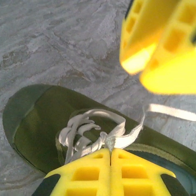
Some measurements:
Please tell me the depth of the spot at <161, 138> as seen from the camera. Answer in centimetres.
I'd say 15.6 centimetres.

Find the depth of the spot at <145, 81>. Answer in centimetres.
The depth is 8.6 centimetres.

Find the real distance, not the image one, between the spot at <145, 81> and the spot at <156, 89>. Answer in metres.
Somewhere around 0.008 metres.

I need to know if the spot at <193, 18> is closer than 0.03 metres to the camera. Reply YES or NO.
NO.

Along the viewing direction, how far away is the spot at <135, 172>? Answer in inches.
I'd say 2.8 inches.

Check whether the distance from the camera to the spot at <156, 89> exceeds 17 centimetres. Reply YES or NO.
NO.

